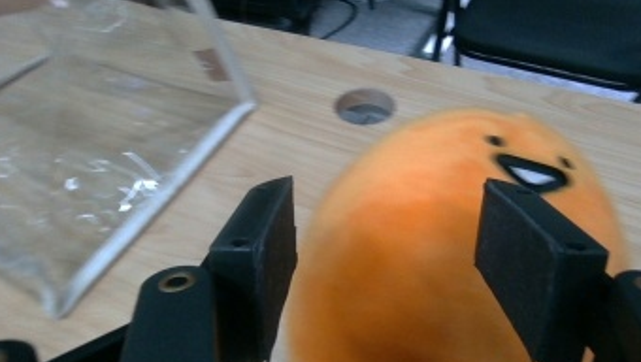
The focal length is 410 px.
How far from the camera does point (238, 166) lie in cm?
29.9

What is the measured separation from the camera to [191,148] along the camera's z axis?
0.317 metres

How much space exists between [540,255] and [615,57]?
756 millimetres

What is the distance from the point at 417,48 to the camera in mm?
1519

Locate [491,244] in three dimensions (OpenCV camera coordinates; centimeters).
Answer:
(3.9, 1.4, 9.0)

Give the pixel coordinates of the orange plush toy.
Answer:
(438,276)

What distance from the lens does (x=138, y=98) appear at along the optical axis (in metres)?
0.368

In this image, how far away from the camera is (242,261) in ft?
0.230

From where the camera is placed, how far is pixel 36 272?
252mm

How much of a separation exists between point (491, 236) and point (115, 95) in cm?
36.9

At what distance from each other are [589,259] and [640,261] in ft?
0.678

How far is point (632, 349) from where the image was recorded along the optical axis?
0.054 m

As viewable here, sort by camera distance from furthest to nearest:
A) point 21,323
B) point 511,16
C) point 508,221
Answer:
1. point 511,16
2. point 21,323
3. point 508,221

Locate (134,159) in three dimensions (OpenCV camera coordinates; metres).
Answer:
(-0.137, -0.016, 0.313)

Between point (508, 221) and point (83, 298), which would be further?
point (83, 298)

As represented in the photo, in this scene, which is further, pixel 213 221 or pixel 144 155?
pixel 144 155

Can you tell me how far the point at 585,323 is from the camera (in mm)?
68

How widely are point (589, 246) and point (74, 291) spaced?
0.846 ft
